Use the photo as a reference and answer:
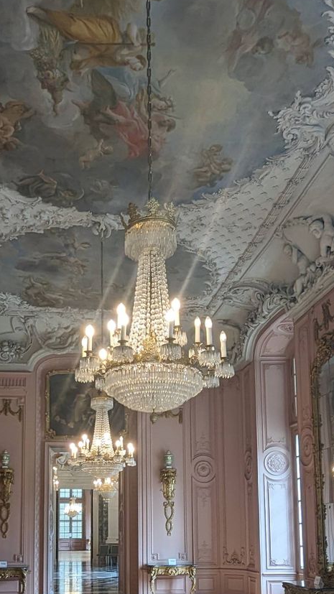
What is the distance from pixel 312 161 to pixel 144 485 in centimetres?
666

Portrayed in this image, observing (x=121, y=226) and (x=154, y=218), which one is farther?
(x=121, y=226)

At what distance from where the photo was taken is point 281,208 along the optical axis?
7761mm

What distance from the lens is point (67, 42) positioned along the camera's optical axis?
5.33 m

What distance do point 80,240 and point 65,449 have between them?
15.2ft

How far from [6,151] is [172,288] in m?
4.07

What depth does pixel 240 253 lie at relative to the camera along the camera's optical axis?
29.1ft

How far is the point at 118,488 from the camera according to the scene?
11.9 metres

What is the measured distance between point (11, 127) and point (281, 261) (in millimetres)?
4275

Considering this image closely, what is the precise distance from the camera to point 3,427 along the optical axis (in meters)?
10.9

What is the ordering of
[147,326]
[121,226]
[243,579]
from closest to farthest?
[147,326] → [121,226] → [243,579]

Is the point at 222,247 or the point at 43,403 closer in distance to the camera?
the point at 222,247

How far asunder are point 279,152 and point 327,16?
168cm

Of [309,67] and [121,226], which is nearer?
[309,67]

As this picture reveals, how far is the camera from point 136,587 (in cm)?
1021

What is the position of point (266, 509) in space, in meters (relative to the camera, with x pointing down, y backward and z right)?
(3.62, -9.80, 1.72)

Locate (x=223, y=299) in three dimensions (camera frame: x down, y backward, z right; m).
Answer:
(0.15, -10.24, 0.91)

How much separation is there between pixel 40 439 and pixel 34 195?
208 inches

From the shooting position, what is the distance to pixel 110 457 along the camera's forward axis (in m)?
9.65

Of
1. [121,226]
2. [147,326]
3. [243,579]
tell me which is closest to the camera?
[147,326]

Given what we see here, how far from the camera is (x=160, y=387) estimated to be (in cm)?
471

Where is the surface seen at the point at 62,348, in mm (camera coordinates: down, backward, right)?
(1049, -11531, -2015)

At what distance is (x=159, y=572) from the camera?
10.1 meters
